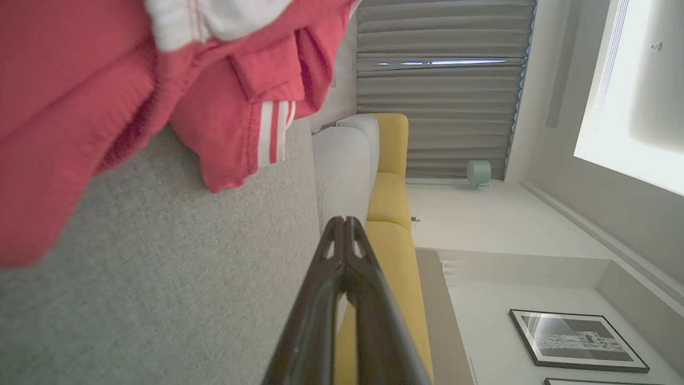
Q1. Compute the depth of the spot at column 141, row 326 in camera coordinates.
A1. It's 0.12 m away.

Q2. What's the depth of the spot at column 557, row 118 in this frame?
A2. I'd say 2.86 m.

Q3. Would you say the spot at column 389, row 149 or the spot at column 216, row 136 is farther from the camera?
A3. the spot at column 389, row 149

